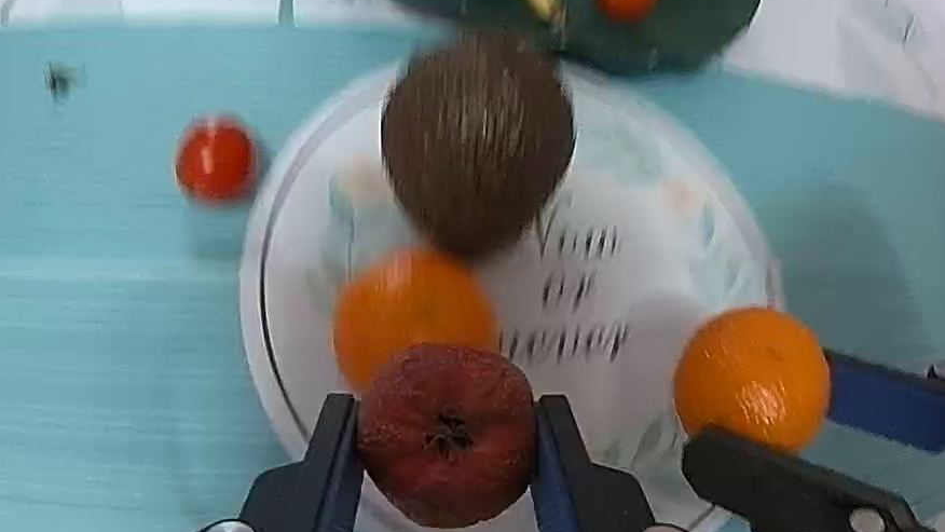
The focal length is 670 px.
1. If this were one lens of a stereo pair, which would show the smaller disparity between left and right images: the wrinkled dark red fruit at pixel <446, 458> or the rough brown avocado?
The rough brown avocado.
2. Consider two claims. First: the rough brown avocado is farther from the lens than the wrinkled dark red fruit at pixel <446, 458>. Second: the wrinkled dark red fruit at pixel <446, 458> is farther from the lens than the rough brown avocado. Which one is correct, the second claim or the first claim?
The first claim.
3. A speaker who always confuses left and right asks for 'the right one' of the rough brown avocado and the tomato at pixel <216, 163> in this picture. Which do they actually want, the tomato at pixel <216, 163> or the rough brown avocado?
The tomato.
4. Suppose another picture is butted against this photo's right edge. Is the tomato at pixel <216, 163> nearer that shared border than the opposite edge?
No.
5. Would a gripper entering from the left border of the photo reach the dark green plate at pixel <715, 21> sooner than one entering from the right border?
No.
